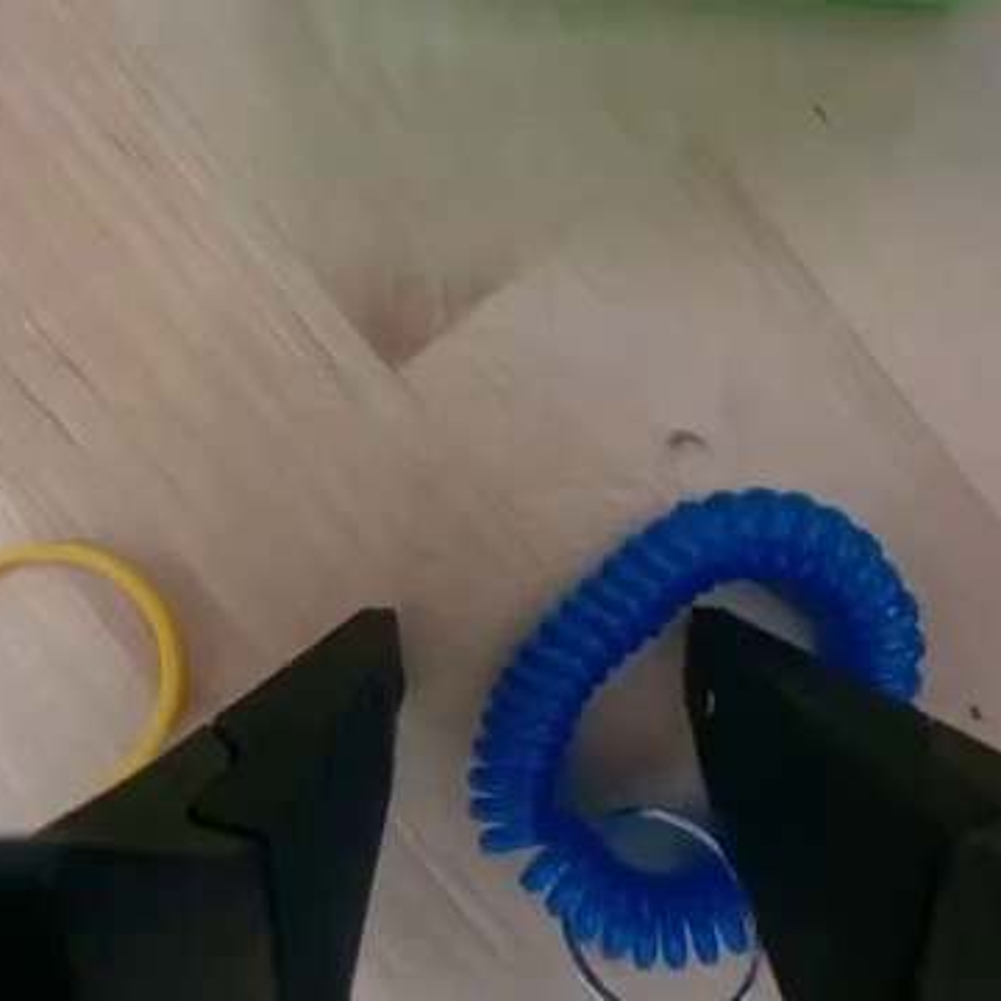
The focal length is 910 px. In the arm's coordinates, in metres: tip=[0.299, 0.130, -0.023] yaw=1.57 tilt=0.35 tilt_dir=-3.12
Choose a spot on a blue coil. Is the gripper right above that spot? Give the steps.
Blue coil: at (763, 538)
Where the gripper would land: (554, 650)
Offset right in the picture ~ 0.022 m
Offset up in the picture ~ 0.014 m
Picture right, in the arm's axes = (cos(yaw), sin(yaw)) = (cos(1.57), sin(1.57)) = (0.001, 1.000)
Picture up, in the arm's axes = (-sin(yaw), cos(yaw)) = (-1.000, 0.001)
Move = offset right * picture right + offset up * picture up = 0.022 * (0.001, 1.000) + 0.014 * (-1.000, 0.001) = (-0.014, 0.022) m
Goal = tip + move = (0.299, 0.130) + (-0.014, 0.022) = (0.285, 0.152) m
Distance to move = sqrt((-0.014)**2 + 0.022**2) = 0.026 m
Lined up (within 0.02 m)? 0.026 >= 0.02, so no
